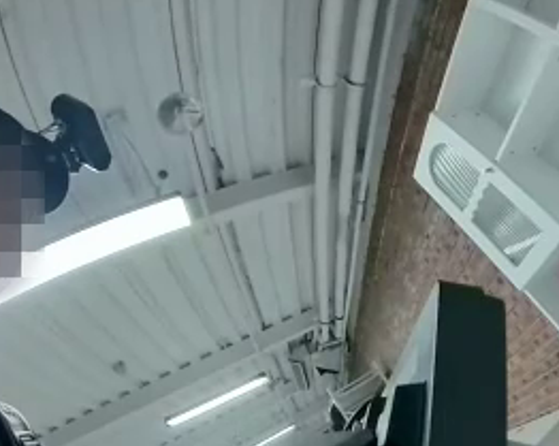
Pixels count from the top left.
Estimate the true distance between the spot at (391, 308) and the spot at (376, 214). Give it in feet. 2.8 feet
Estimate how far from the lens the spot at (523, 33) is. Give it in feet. 2.6 feet
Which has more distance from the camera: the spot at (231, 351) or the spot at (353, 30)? the spot at (231, 351)
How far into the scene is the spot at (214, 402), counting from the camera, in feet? 11.1 feet
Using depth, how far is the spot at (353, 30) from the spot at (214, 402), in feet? 11.7 feet
